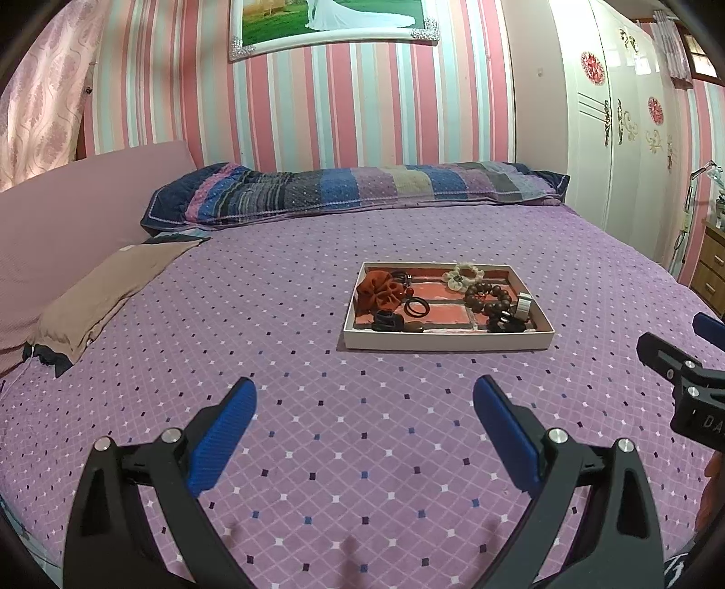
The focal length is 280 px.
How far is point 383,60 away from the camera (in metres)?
1.287

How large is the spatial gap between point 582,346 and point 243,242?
39.73 inches

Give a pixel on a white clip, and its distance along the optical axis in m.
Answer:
(524, 305), 0.398 m

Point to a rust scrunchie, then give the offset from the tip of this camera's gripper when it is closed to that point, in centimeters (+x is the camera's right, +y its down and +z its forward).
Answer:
[379,289], offset (2.8, -4.8, 34.8)

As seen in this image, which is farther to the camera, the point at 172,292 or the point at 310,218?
the point at 310,218

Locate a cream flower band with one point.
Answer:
(462,273)

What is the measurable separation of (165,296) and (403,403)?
660 mm

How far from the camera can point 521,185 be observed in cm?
121.1

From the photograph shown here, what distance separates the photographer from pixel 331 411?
0.317m

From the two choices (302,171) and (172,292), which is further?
(302,171)

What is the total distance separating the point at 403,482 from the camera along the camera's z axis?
232mm

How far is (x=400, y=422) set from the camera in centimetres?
29.8

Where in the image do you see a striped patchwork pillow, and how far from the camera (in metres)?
(354,190), 1.137 metres

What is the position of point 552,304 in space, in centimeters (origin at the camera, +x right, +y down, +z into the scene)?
(38.4, 1.5, 47.3)

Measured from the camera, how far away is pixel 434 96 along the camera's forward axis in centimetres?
141.8

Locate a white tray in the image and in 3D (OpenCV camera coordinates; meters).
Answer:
(449, 340), at (0.124, 0.062, 0.384)

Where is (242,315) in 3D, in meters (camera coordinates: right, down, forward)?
(-0.240, 0.035, 0.521)

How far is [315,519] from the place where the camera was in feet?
0.652

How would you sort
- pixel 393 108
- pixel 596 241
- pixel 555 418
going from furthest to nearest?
1. pixel 393 108
2. pixel 596 241
3. pixel 555 418

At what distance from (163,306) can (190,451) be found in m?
0.672

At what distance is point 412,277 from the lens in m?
0.600

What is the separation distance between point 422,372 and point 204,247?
90.5 centimetres

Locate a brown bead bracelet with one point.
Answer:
(490, 296)
